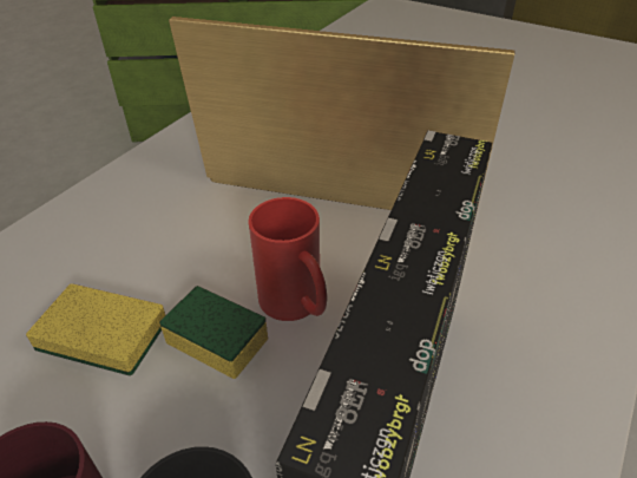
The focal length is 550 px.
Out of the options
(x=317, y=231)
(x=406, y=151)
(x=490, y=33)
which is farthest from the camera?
(x=490, y=33)

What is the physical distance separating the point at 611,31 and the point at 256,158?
2.043m

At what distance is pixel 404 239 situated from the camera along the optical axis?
35.4 cm

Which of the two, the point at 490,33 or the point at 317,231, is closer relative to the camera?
the point at 317,231

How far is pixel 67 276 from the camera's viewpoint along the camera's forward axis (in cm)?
61.7

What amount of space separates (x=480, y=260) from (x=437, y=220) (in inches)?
11.16

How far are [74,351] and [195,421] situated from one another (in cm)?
13.6

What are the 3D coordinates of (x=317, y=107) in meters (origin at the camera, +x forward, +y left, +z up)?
(0.611, 0.001, 0.147)

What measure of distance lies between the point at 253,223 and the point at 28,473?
270 mm

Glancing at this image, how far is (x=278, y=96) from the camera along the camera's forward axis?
614mm

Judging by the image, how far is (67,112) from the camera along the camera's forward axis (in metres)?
2.166

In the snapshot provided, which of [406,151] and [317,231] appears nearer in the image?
[317,231]

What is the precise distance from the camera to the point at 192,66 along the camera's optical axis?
0.616 m

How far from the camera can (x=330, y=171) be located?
2.214 ft

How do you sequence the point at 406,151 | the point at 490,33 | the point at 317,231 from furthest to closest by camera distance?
the point at 490,33
the point at 406,151
the point at 317,231

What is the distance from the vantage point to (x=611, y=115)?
87.2 centimetres

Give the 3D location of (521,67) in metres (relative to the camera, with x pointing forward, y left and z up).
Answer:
(1.004, -0.378, 0.318)

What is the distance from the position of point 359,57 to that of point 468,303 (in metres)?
0.281

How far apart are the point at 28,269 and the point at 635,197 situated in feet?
2.477

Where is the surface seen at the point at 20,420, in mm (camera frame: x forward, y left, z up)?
(486, 261, -159)

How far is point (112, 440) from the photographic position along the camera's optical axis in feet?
1.543

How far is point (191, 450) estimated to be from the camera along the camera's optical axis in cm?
38.4
